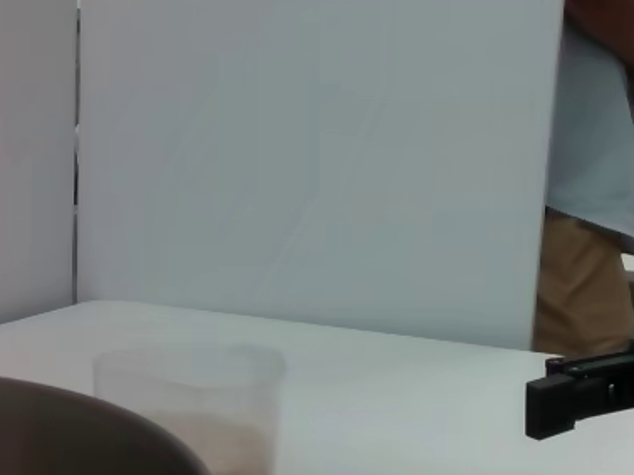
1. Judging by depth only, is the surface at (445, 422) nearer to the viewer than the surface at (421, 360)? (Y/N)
Y.
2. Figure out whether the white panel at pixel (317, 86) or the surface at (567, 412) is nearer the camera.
The surface at (567, 412).
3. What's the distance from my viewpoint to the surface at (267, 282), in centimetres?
80.3 cm.
